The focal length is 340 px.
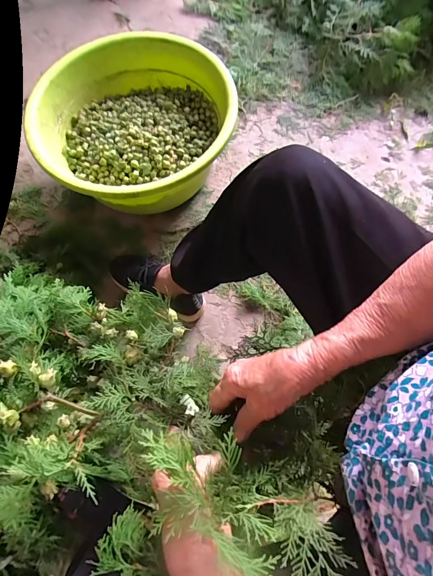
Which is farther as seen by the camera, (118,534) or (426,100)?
(426,100)

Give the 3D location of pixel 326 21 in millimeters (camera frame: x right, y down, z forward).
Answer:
(297, -724, 927)

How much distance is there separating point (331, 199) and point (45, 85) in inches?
28.76

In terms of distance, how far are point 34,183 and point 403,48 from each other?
103.7 centimetres

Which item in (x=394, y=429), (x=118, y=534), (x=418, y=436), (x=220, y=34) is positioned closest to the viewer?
(x=418, y=436)

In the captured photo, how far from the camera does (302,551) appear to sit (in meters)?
0.281

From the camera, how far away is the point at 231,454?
1.007 ft

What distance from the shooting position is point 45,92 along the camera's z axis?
76.7 centimetres

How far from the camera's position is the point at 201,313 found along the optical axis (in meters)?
0.725

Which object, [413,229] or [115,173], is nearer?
[413,229]

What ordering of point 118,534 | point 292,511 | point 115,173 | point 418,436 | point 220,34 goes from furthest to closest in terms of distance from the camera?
point 220,34 > point 115,173 > point 118,534 > point 292,511 > point 418,436

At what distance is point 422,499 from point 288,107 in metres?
0.983

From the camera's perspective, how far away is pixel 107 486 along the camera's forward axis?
608 mm

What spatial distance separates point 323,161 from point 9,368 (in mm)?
424

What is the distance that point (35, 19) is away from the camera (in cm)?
111.5

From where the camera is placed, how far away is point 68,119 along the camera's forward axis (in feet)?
2.711

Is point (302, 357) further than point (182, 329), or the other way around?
point (182, 329)

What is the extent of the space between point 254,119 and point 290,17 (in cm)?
35.7

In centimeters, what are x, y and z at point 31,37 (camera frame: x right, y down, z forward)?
(-59.9, -81.5, 110.8)

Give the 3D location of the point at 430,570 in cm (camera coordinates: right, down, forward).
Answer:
(12.6, 16.7, 20.1)

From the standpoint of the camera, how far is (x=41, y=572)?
0.584m

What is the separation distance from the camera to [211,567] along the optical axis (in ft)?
0.859

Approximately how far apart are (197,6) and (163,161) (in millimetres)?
706
